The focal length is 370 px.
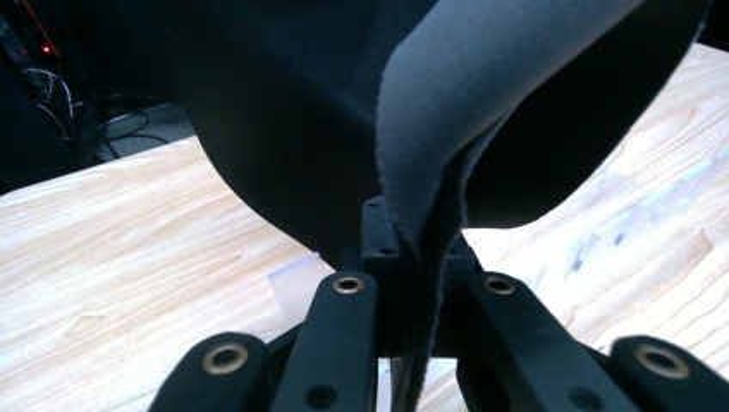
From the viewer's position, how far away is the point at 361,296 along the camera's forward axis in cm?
7.0

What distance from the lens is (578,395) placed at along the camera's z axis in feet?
0.166
